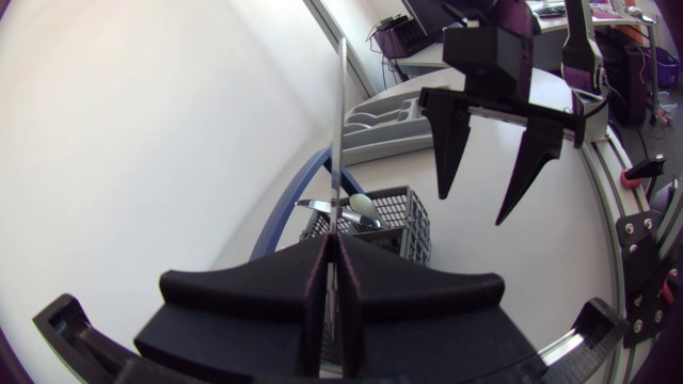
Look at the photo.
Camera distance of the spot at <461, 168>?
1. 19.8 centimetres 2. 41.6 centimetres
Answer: 2
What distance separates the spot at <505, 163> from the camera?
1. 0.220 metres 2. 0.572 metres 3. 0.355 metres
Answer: 3
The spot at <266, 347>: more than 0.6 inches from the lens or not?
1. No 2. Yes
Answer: 2
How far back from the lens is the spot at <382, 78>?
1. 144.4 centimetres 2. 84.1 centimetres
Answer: 1
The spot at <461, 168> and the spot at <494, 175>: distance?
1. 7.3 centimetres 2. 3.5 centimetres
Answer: 1
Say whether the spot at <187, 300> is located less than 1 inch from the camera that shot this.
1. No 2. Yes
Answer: 1
